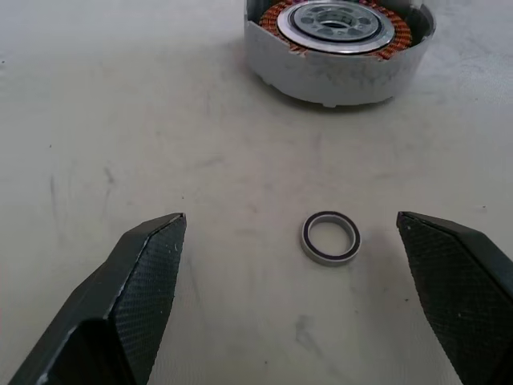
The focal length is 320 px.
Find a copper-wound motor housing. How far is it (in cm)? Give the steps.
Pixel: (329, 52)
Endpoints: (247, 53), (423, 53)
Span in pixels = 423 - 247 = 176 px
Physical span ≈ 8.7 cm
Distance from the camera = focal length × physical span / span in pixels = 320 × 8.7 / 176 = 15.8 cm
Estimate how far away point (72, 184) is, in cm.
12.6
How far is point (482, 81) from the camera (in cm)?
18.1
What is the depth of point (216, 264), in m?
0.106
